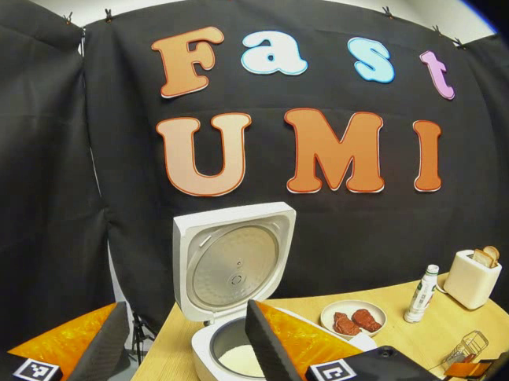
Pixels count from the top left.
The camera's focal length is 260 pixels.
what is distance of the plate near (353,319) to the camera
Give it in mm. Approximately 583 millimetres.
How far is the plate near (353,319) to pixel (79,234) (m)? That's roughly 0.898 metres.
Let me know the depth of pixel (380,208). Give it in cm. Approximately 80.0 centimetres.
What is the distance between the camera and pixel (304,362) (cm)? Approximately 7.8 centimetres.
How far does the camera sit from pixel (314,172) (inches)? Somewhere near 31.1 inches.
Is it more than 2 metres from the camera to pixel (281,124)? no
